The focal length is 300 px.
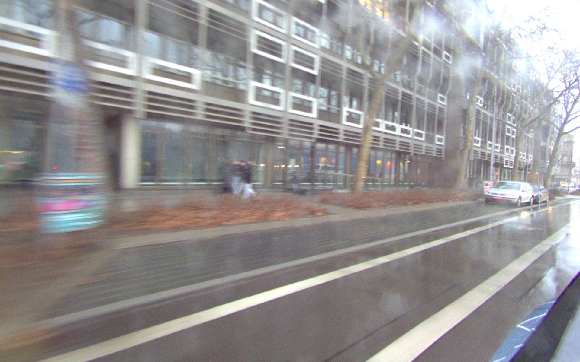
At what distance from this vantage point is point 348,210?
35.9 ft

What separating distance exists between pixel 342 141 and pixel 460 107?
16.7 m

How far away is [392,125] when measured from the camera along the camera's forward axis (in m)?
26.0

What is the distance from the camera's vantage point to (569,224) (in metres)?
10.3

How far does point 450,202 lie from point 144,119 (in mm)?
15608

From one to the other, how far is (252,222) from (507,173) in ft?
149

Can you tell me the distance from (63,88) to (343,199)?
1009 centimetres

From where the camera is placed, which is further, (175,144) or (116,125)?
(175,144)

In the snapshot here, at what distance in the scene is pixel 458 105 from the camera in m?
30.5

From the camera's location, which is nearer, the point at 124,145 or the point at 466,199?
the point at 124,145

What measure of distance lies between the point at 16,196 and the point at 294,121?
1365 cm

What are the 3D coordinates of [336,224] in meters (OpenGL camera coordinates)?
(1.50, -1.33, -8.88)

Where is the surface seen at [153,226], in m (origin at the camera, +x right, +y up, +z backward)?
(-2.97, -1.04, -6.72)

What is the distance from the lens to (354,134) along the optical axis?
22.4 metres

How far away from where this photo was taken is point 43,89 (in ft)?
34.1

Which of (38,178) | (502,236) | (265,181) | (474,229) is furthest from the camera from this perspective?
(265,181)

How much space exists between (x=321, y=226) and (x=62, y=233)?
5.88 m

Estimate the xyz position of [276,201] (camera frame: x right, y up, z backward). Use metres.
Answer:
(-0.30, -0.77, -9.97)

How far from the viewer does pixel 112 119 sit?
13562mm

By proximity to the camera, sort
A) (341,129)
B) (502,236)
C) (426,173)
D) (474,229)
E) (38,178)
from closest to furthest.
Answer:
(502,236), (474,229), (38,178), (341,129), (426,173)

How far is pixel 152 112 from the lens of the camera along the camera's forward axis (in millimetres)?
12809

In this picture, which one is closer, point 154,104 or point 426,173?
point 154,104

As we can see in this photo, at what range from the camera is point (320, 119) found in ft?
60.1
